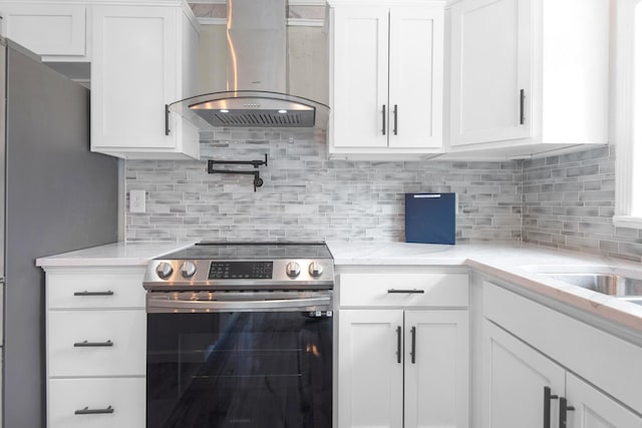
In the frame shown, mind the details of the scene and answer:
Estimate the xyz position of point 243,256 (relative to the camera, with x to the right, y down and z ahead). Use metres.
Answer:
(-0.36, 0.19, 1.70)

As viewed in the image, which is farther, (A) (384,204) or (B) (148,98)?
(A) (384,204)

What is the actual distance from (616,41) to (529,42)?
1.12 ft

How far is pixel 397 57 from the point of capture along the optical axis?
1.90 metres

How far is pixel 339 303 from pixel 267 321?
0.33 metres

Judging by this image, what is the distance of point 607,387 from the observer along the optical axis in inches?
34.1

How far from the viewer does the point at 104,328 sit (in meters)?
1.61

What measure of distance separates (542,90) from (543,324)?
40.6 inches

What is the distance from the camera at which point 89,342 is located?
1598mm

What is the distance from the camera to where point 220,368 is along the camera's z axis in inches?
61.6

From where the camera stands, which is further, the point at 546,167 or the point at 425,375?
the point at 546,167

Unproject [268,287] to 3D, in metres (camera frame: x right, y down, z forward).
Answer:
(-0.22, 0.31, 1.57)

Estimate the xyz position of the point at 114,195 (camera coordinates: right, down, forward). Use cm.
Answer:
(-124, -11, 223)

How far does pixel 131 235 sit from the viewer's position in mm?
2273

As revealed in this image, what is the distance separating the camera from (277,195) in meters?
2.29

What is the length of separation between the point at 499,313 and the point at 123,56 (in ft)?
6.97

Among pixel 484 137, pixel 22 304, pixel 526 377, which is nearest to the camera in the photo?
pixel 526 377

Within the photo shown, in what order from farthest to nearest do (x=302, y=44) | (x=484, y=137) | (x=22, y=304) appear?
1. (x=302, y=44)
2. (x=484, y=137)
3. (x=22, y=304)

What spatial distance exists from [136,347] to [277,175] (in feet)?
3.91

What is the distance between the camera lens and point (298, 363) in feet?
5.19

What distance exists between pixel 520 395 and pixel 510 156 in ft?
4.48

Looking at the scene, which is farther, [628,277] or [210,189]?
[210,189]

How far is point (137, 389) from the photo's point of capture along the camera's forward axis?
63.6 inches
